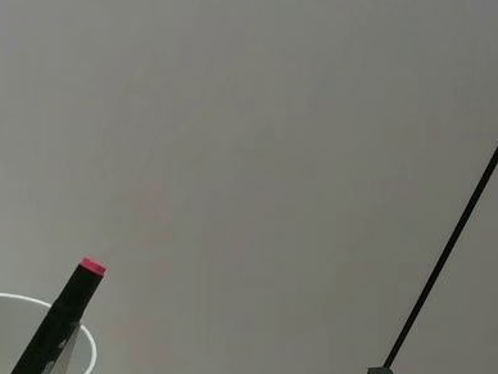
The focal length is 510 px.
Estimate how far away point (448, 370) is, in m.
0.294
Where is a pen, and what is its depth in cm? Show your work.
Position in the image: (55, 338)
Edges: (40, 325), (69, 342)
Apparent size = sqrt((69 - 40)^2 + (342 - 325)^2) = 34 px
Actual size: about 1.7 cm
Distance from the camera = focal length * actual size / apparent size = 510 * 1.7 / 34 = 25.5 cm
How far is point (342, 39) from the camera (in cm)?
26.6
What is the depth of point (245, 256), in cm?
31.7
